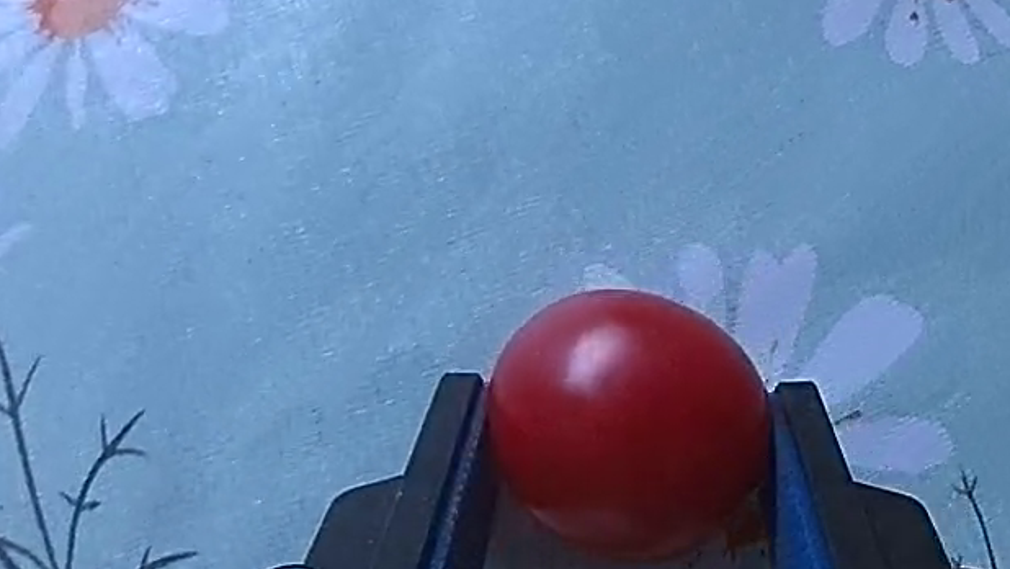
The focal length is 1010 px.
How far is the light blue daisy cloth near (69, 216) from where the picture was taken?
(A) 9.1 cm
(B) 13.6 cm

(B) 13.6 cm

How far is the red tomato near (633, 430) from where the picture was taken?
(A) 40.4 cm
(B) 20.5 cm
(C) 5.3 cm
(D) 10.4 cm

(D) 10.4 cm

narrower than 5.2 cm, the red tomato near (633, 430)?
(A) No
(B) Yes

(B) Yes

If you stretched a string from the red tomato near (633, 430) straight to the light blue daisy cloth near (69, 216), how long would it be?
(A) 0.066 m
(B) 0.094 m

(B) 0.094 m

